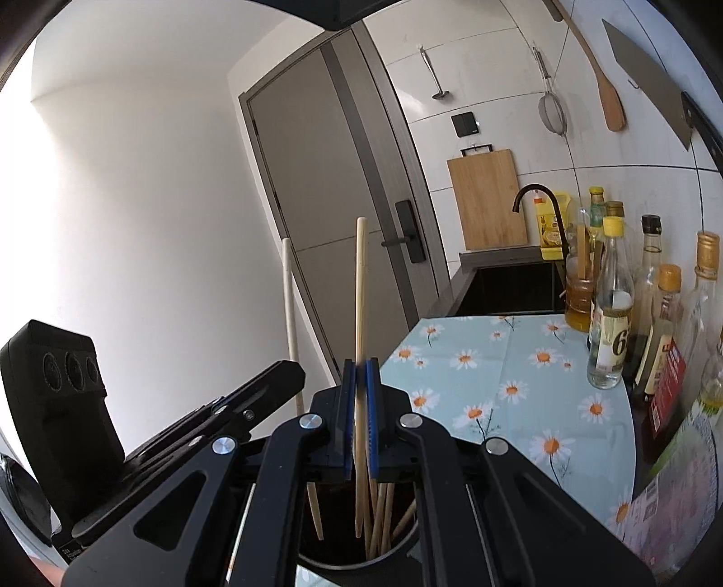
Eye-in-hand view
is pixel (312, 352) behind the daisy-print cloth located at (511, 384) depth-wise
yes
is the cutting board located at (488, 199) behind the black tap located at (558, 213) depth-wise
yes
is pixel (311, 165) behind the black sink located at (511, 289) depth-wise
yes
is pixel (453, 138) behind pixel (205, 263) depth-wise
no
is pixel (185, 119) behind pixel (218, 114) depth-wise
no
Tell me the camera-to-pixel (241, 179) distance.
around 1.393m
